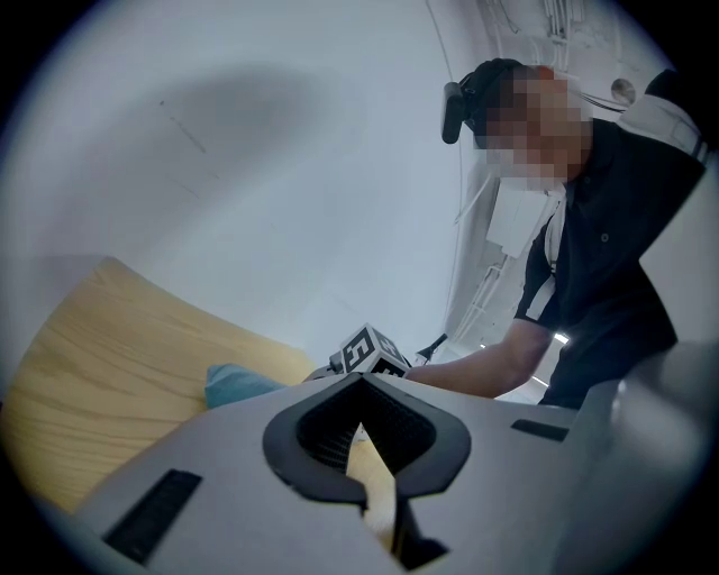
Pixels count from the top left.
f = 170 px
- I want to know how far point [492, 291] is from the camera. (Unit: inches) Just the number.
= 100.5
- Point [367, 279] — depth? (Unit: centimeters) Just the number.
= 71.6
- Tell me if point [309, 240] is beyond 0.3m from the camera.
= Yes
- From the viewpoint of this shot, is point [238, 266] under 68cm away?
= Yes
